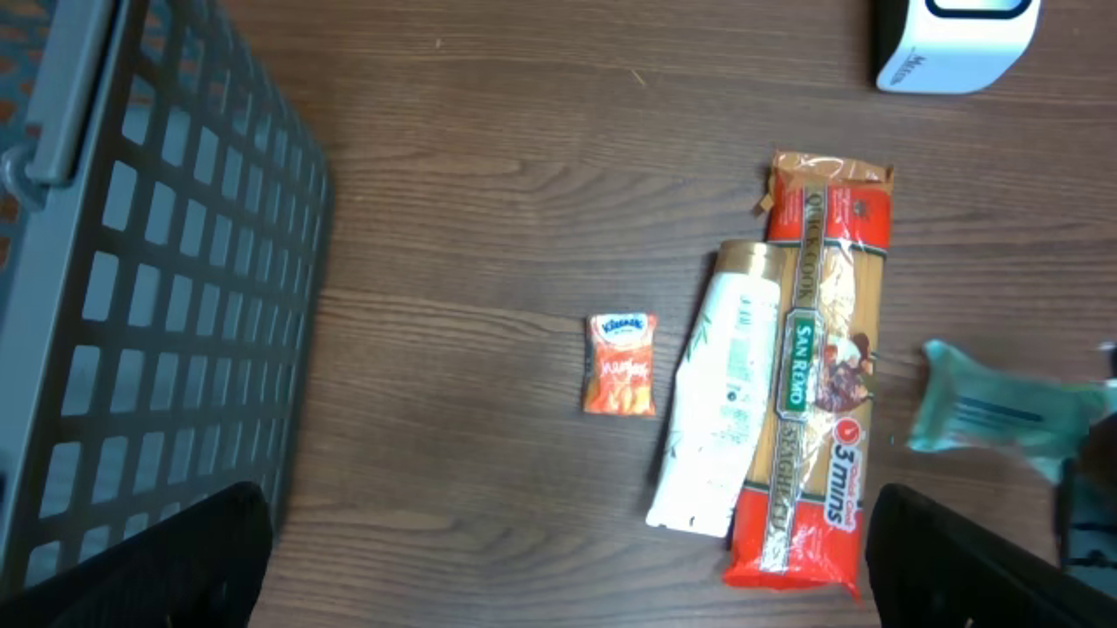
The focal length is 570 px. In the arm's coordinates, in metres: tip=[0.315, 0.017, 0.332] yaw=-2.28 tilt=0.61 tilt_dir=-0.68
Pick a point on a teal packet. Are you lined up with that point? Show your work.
Teal packet: pixel (979, 410)
Where the gripper would land if lowered straight down: (567, 429)
Offset right in the picture: about 0.289 m
Offset up in the picture: about 0.017 m
Picture right, in the arm's axes = (cos(yaw), sin(yaw)) = (cos(-2.28), sin(-2.28)) = (-0.651, -0.759)
Picture up, in the arm's axes = (-sin(yaw), cos(yaw)) = (0.759, -0.651)
Move = offset right * picture right + offset up * picture up = 0.289 * (-0.651, -0.759) + 0.017 * (0.759, -0.651) = (-0.175, -0.230) m
New position = tip + move = (0.315, 0.017) + (-0.175, -0.230) = (0.140, -0.213) m
Distance to move = sqrt((-0.175)^2 + (-0.230)^2) = 0.289 m
Lined up (within 0.02 m)? 0.289 >= 0.02, so no
